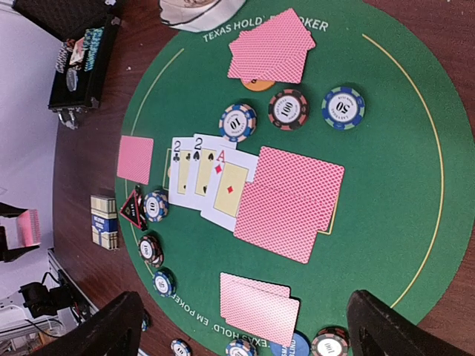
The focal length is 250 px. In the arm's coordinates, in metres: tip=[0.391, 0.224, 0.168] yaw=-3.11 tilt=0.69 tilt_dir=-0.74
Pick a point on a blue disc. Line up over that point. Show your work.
Blue disc: at (299, 343)
Spot straight below the gripper: (328, 238)
Offset right in the image ~ -0.024 m
Offset up in the image ~ -0.123 m
Image right, in the arm's axes = (cos(yaw), sin(yaw)) = (cos(-3.11), sin(-3.11)) = (-1.000, -0.032)
Image up, in the arm's axes = (-sin(yaw), cos(yaw)) = (0.032, -1.000)
Move = offset right * image right + offset up * image up = -0.024 * (-1.000, -0.032) + (-0.123) * (0.032, -1.000) = (0.020, 0.124) m
New position = tip + move = (0.391, 0.224) + (0.020, 0.124) = (0.411, 0.348) m
Distance to move = sqrt(0.020**2 + 0.124**2) = 0.126 m
Already lined up (within 0.02 m)? 0.126 >= 0.02, so no
